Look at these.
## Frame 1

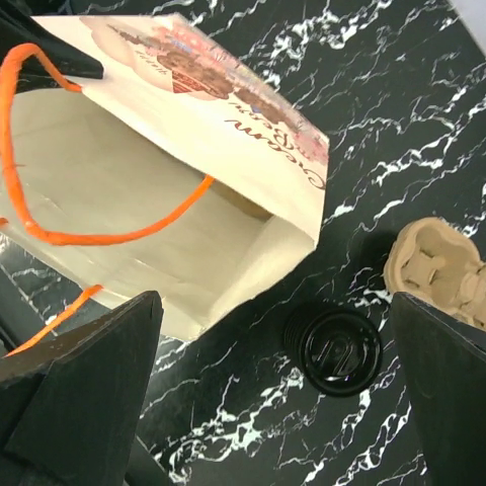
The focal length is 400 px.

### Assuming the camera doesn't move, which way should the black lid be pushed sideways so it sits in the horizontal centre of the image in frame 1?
left

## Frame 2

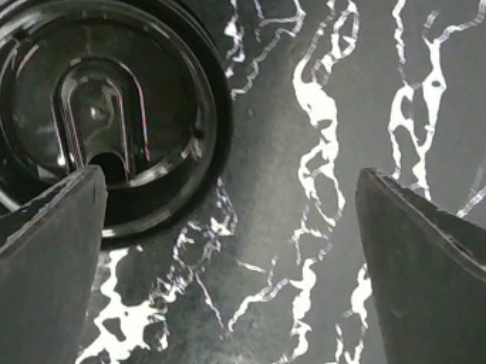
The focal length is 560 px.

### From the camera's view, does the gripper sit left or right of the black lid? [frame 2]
right

